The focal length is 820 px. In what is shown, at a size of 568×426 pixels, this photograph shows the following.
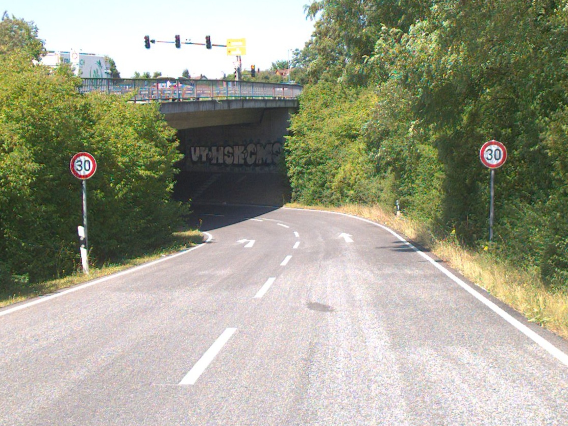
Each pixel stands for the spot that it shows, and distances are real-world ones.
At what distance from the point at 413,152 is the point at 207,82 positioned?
1545 cm

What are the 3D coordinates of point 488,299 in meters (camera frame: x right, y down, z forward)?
(2.92, 1.18, 11.74)

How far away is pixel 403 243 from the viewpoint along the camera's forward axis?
2440cm

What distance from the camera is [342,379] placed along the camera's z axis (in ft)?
23.0

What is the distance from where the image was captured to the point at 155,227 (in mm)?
28099

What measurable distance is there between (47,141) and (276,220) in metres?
23.0

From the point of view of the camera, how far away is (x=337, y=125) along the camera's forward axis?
5016cm

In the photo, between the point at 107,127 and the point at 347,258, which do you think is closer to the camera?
the point at 347,258

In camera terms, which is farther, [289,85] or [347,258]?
[289,85]

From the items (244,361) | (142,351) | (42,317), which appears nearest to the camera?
(244,361)

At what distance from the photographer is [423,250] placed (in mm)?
20914

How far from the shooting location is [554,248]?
45.6 feet

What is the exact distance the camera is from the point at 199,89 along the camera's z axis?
136 feet

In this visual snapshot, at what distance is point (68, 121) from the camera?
762 inches

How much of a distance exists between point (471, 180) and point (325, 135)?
28.1 m

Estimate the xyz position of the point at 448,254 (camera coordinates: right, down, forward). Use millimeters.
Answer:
(3805, 912, 18999)

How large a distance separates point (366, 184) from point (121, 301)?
105ft

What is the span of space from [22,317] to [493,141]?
1142 cm

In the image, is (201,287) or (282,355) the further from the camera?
(201,287)

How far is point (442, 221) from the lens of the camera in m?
25.0

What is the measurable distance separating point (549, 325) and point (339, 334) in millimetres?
2548

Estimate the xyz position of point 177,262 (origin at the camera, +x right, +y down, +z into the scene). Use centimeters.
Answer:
(-261, 117, 2033)

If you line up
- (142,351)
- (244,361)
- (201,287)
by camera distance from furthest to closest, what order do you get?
(201,287), (142,351), (244,361)
